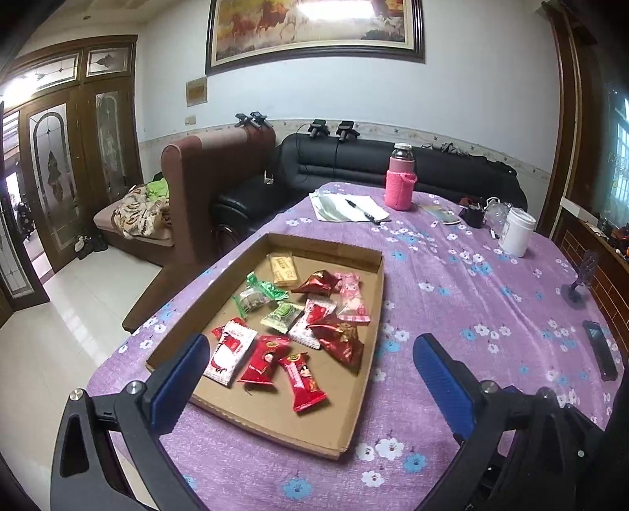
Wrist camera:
In camera coordinates, the surface at (495, 379) has a depth of 21.1cm.
Of the surface at (168, 390) and the surface at (214, 168), the one in front from the camera's view is the surface at (168, 390).
In camera coordinates, the surface at (116, 223) has a depth of 151.2cm.
The surface at (343, 71) is at a depth of 135.7cm.
Going straight from the surface at (214, 168) to the surface at (304, 346) covers 134.7cm.
The range from the camera to the surface at (493, 247) is 48.5cm.
As far as I can tell, the surface at (304, 346) is 26.4cm from the camera.
